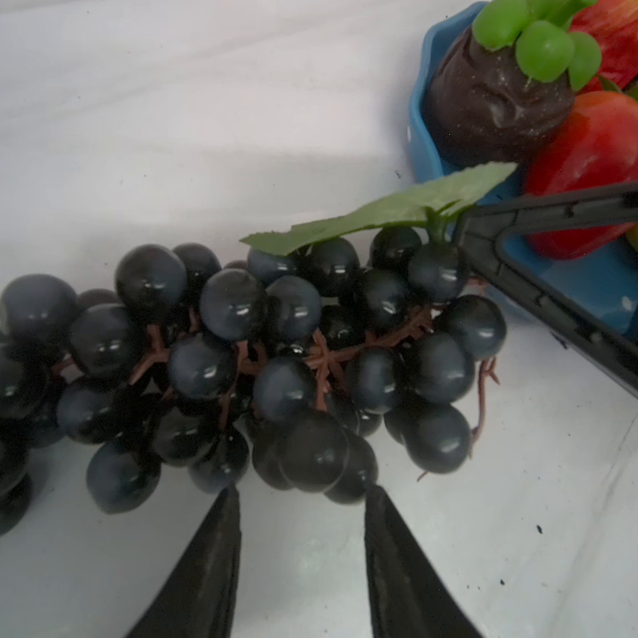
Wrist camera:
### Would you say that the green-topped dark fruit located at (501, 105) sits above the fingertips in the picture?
Yes.

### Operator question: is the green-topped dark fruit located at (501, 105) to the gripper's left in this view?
No.

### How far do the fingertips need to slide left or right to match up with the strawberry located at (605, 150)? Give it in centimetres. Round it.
My estimate is 12 centimetres to the right.

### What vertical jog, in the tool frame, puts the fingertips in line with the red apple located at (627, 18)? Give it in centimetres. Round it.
In the end effector's frame, the vertical correction needed to align with the red apple located at (627, 18) is 12 centimetres up.

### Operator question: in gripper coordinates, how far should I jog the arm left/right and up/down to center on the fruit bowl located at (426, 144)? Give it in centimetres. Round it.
Aligning the claw with the fruit bowl located at (426, 144) in the gripper's own frame takes 5 centimetres to the right and 7 centimetres up.

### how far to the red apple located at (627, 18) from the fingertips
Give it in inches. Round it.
9 inches, roughly.

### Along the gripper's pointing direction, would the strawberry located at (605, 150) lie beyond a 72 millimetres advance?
Yes.

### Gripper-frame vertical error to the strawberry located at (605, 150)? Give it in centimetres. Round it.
The up/down offset of the strawberry located at (605, 150) from the tool axis, in gripper coordinates, is 7 centimetres up.

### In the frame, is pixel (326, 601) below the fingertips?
Yes.

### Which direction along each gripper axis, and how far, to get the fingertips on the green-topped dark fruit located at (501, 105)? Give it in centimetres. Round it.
Shift 8 centimetres to the right, 9 centimetres up and 10 centimetres forward.

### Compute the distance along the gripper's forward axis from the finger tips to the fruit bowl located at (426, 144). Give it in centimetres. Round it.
Around 11 centimetres forward.

